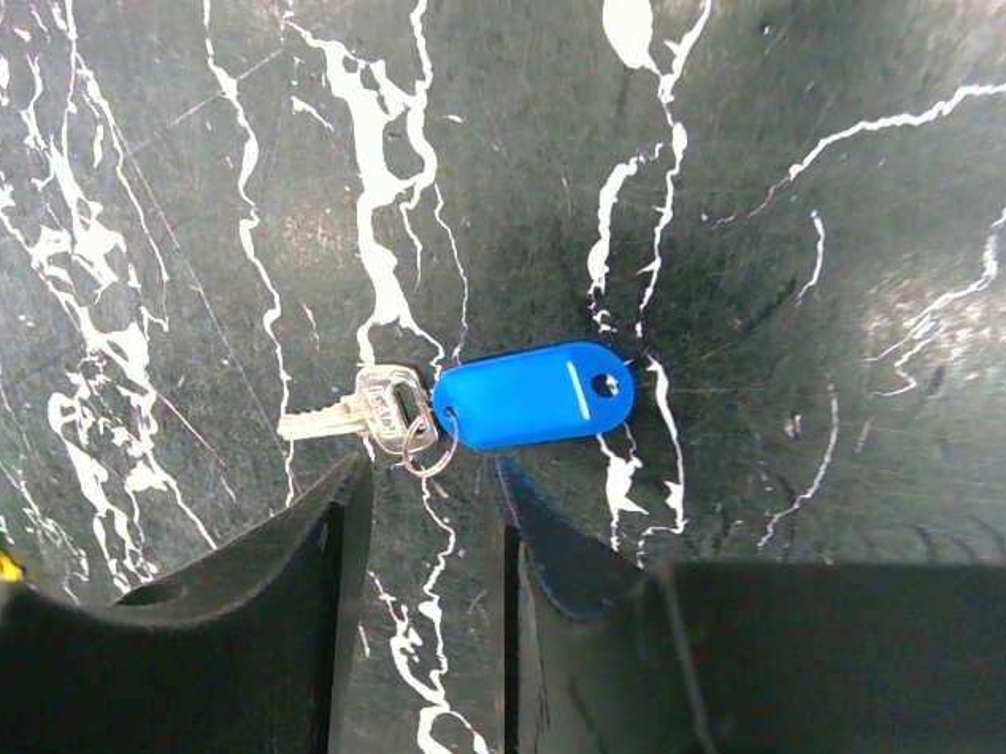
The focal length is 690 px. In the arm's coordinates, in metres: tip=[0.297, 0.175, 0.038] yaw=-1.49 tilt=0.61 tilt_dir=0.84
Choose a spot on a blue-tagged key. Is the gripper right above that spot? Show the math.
Blue-tagged key: pixel (529, 396)
Where the gripper would land: (459, 431)
Error right in the image ~ 0.017 m
Error up in the image ~ 0.014 m
Image right, in the arm's axes = (cos(yaw), sin(yaw)) = (cos(-1.49), sin(-1.49)) = (0.081, -0.997)
Image up, in the arm's axes = (-sin(yaw), cos(yaw)) = (0.997, 0.081)
Move = error right * image right + error up * image up = 0.017 * (0.081, -0.997) + 0.014 * (0.997, 0.081) = (0.015, -0.016) m
Goal = tip + move = (0.297, 0.175) + (0.015, -0.016) = (0.312, 0.159) m
Distance to move = sqrt(0.015**2 + (-0.016)**2) = 0.022 m
Lined up (within 0.02 m)? 0.022 >= 0.02, so no
